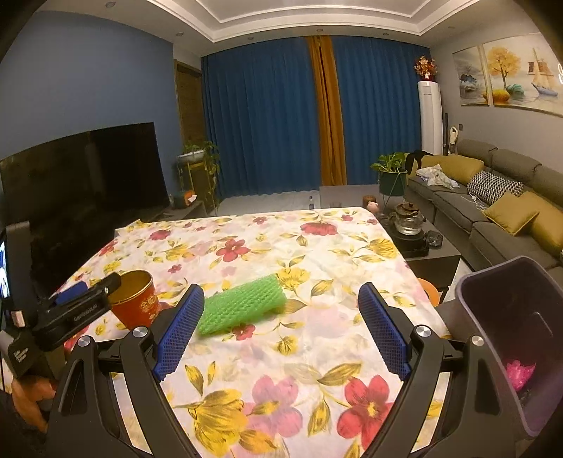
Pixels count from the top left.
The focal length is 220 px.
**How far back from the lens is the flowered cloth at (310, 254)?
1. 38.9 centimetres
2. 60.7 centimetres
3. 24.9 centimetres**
1. 38.9 centimetres

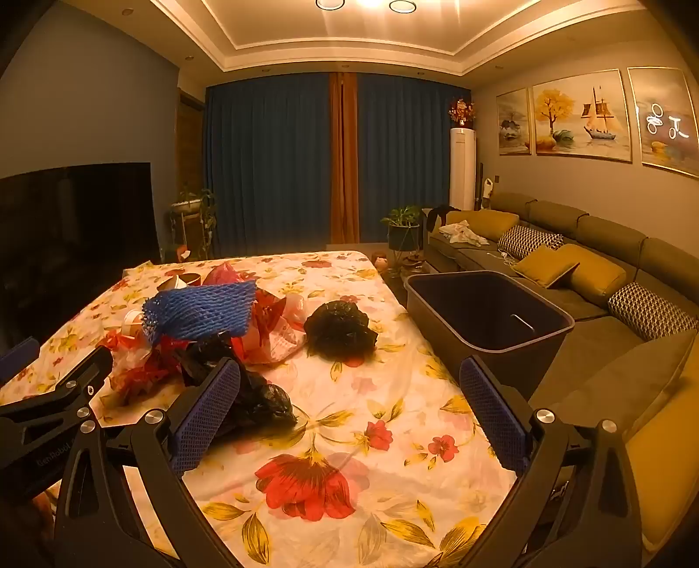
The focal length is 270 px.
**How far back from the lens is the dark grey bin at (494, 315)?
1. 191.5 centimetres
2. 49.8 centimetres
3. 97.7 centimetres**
2. 49.8 centimetres

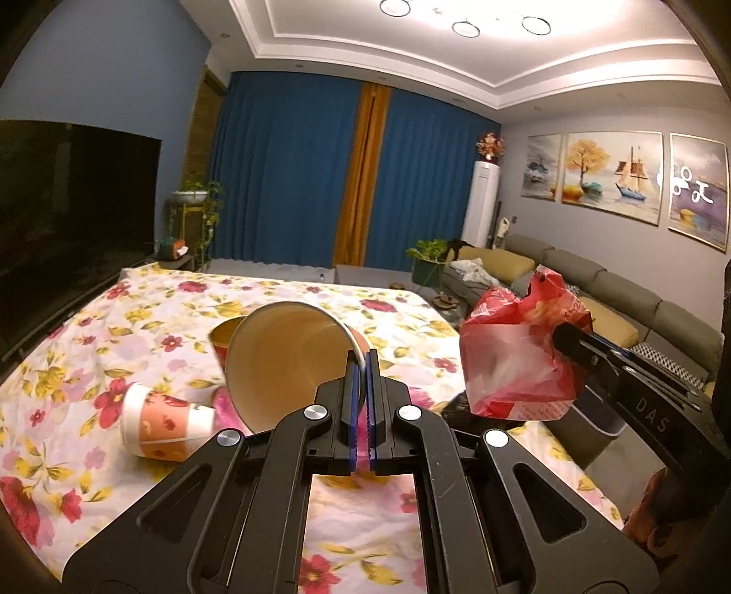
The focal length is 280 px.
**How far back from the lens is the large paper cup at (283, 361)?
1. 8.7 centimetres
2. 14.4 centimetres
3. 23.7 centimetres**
2. 14.4 centimetres

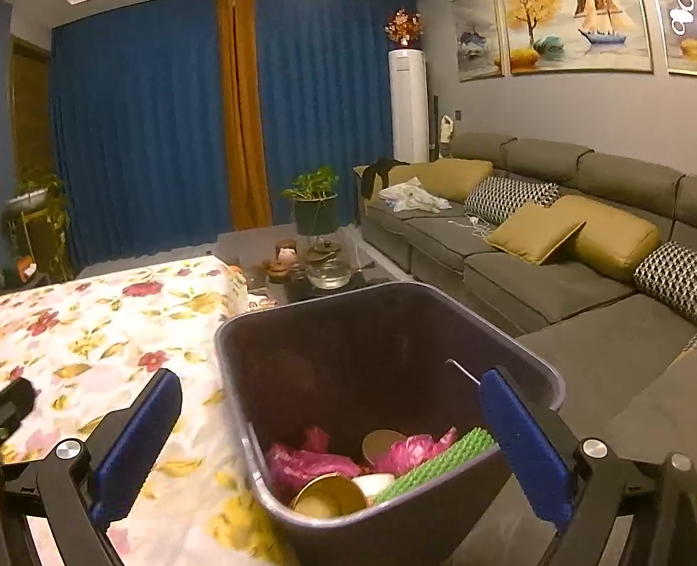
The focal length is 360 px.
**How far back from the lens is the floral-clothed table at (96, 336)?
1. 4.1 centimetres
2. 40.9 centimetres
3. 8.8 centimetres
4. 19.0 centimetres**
2. 40.9 centimetres

